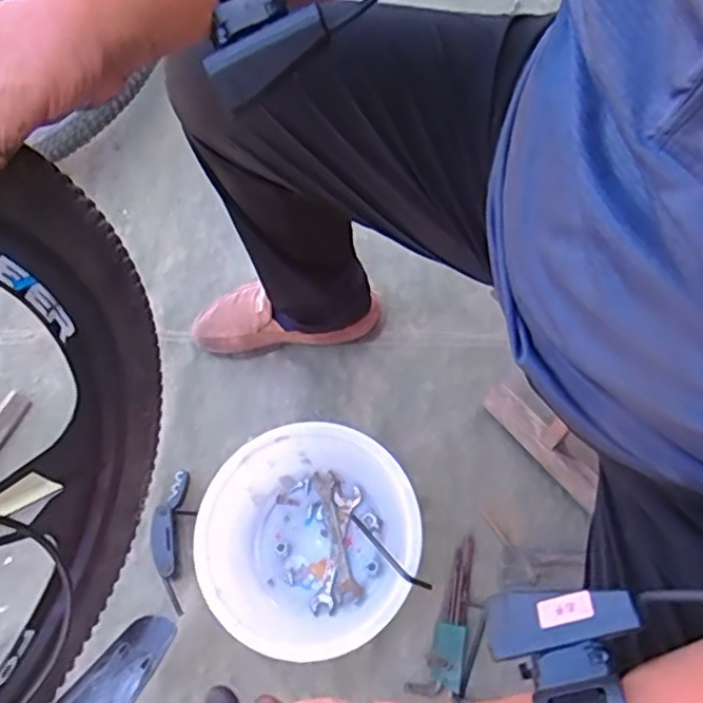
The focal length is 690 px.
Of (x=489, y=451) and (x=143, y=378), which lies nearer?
(x=143, y=378)

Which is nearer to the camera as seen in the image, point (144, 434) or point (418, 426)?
point (144, 434)

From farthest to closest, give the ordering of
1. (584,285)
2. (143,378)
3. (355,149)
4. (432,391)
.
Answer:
(432,391) > (143,378) > (355,149) > (584,285)

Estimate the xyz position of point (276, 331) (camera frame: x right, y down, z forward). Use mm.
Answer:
(-97, -26, 894)

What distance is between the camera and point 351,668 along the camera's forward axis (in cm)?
76.9

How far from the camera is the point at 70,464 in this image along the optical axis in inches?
20.97

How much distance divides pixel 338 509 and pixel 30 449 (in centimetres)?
44.6

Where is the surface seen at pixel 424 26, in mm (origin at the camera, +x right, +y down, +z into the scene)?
(51, -228, 484)

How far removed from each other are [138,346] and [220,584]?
1.149 feet

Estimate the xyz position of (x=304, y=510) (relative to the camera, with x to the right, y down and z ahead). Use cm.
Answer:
(-5.8, 19.5, 84.5)

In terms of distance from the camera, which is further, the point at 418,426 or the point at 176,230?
the point at 176,230

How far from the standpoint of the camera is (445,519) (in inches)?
32.66

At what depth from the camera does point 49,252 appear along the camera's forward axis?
0.435 metres

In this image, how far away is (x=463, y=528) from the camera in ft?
2.670

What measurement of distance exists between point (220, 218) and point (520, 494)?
60.9 cm

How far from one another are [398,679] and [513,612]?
50.0cm

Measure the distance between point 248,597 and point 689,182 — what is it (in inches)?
27.03

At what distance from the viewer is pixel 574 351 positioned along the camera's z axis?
33.9cm

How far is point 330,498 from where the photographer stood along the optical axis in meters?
0.833

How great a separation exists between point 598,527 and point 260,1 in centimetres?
36.8

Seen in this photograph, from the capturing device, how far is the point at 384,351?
91.6 centimetres

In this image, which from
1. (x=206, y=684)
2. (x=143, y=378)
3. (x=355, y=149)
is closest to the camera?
(x=355, y=149)

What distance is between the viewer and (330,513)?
2.727 feet
